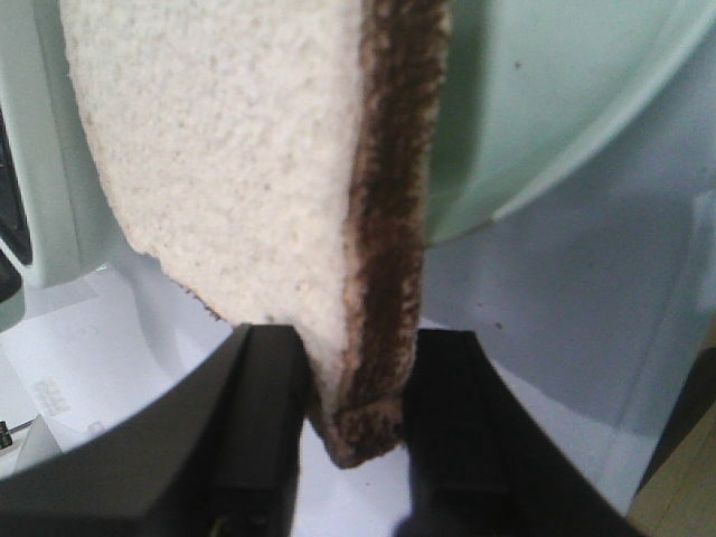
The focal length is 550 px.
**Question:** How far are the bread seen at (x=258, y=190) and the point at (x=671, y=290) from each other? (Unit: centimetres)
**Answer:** 7.9 cm.

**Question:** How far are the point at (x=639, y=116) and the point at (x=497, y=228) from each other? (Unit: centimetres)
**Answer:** 3.7 cm.

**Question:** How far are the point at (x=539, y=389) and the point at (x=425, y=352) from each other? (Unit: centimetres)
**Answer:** 3.6 cm.

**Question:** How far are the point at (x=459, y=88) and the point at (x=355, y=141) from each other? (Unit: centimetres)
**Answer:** 3.8 cm.

